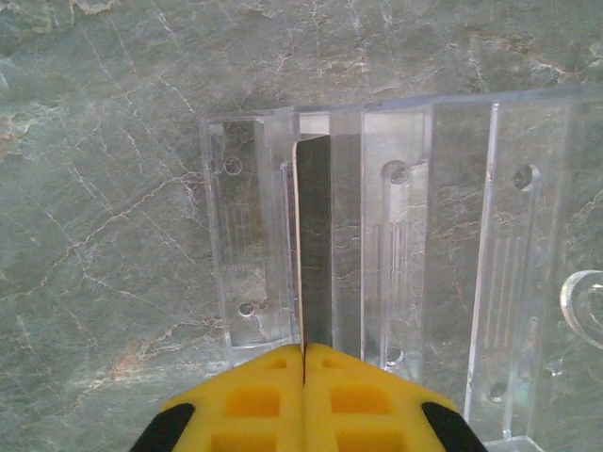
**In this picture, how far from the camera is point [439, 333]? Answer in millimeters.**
178 mm

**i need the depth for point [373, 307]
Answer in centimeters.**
16.9 cm

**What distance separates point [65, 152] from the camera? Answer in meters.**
0.135 m

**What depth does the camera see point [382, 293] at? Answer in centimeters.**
16.7 cm

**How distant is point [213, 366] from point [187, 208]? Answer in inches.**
2.9 in

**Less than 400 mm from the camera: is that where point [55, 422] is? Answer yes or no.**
yes

